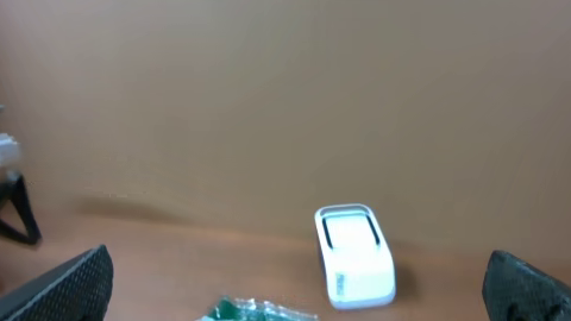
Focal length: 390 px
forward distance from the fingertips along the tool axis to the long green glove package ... 10.1 inches.
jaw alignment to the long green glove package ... 2.7 inches left, 13.3 inches down.
